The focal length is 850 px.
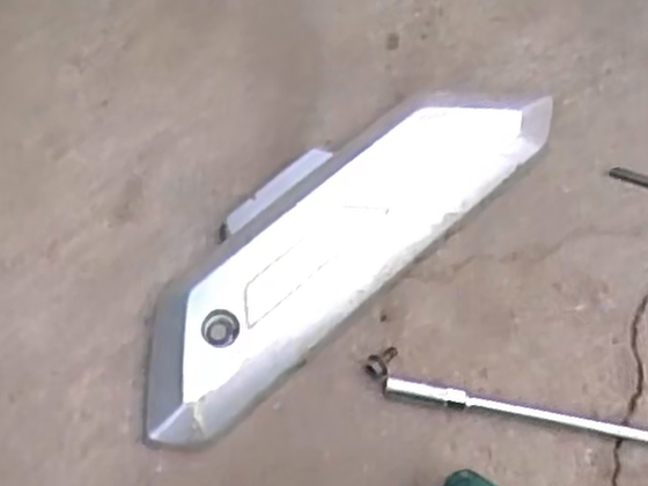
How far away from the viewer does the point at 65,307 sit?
532 mm

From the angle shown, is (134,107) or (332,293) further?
(134,107)

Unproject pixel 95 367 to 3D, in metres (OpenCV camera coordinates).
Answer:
(-0.140, 0.076, 0.523)

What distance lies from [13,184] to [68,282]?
0.255 feet

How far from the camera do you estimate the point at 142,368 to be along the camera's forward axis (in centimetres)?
52.2

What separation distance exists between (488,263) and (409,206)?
66 millimetres

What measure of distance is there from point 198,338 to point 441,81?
9.43 inches

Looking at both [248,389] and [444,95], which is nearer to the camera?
[248,389]

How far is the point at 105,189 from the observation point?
55.5cm

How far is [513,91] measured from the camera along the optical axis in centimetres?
57.5

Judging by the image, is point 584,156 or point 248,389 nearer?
point 248,389

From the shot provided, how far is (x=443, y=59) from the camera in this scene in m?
0.585

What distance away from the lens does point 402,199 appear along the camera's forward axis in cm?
52.1

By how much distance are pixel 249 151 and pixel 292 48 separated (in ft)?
0.280

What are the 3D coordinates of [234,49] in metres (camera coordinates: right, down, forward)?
(-0.063, -0.136, 0.596)

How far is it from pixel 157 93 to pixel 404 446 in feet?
0.936

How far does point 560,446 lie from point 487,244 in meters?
0.133

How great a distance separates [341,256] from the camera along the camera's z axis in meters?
0.515

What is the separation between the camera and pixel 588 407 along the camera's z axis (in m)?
0.515

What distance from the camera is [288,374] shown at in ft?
1.681

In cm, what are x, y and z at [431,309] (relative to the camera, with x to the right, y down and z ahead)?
(6.8, 4.2, 53.2)
